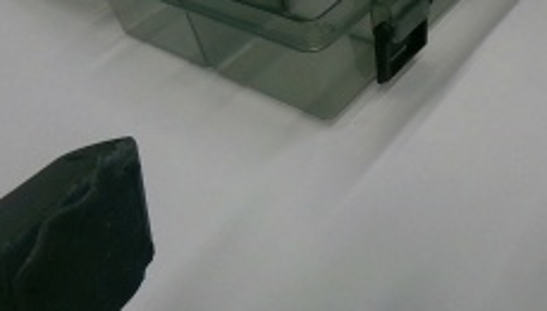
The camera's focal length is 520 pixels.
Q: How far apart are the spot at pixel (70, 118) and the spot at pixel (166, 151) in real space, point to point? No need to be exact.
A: 2 in
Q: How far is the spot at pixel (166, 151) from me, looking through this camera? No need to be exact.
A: 8 in
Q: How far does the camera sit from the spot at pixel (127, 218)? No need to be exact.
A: 4 in
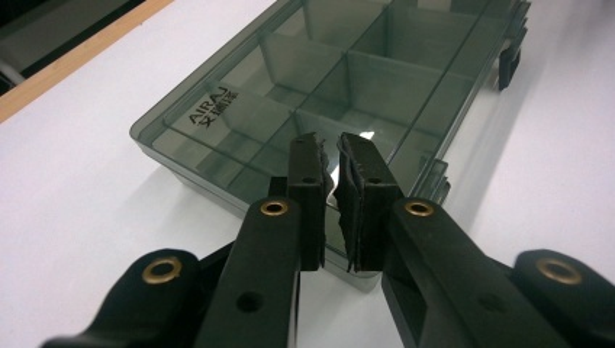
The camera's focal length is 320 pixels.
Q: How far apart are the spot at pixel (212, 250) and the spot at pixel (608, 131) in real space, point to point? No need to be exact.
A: 8 in
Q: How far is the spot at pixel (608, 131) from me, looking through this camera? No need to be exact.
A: 6 in
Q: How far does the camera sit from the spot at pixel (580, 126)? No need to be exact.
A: 6 in
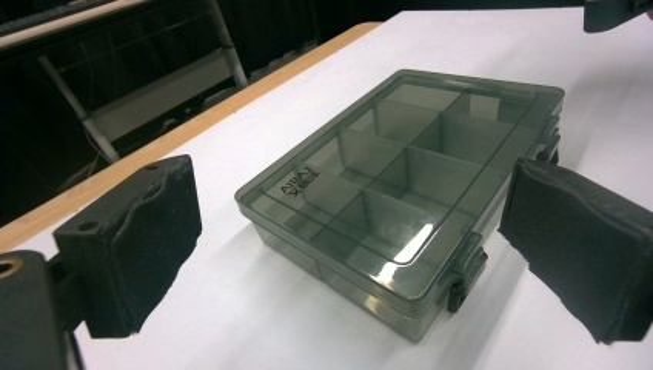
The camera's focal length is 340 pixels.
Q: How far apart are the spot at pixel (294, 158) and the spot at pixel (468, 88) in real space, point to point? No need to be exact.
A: 6 in
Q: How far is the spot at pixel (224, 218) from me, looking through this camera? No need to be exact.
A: 11 in
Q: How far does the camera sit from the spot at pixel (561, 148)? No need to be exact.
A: 10 in
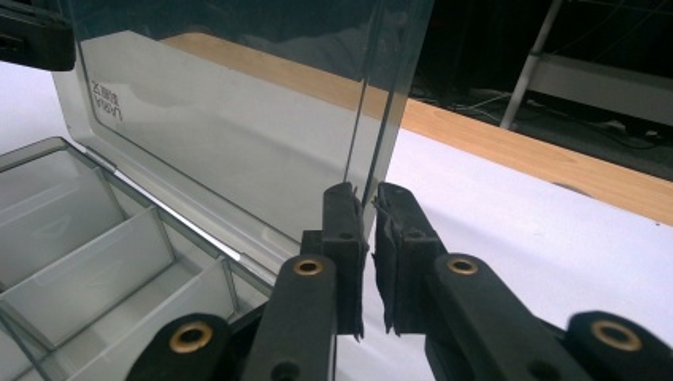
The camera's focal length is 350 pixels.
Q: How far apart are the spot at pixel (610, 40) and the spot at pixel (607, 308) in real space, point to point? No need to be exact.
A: 63 in
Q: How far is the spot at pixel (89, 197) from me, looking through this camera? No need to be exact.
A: 7 in
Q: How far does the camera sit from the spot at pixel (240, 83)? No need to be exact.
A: 6 in
